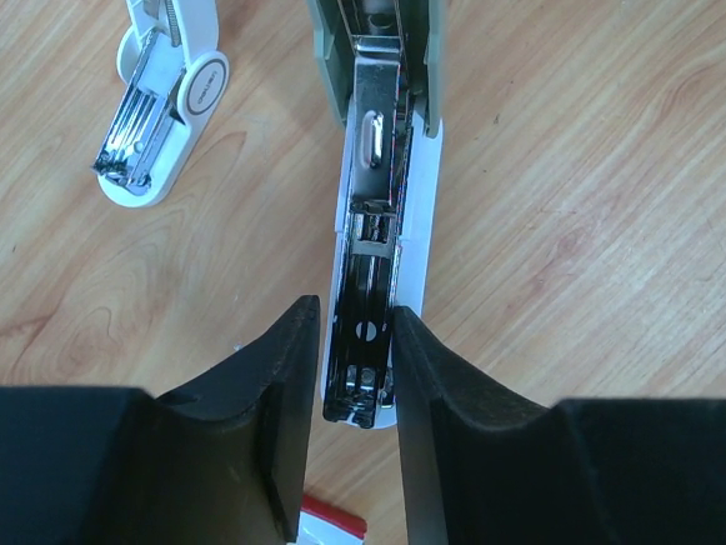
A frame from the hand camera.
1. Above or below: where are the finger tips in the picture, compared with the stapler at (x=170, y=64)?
below
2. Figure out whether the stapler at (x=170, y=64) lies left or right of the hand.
left
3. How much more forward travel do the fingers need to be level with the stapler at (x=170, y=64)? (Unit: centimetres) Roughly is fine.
7 centimetres
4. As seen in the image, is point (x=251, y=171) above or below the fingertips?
above
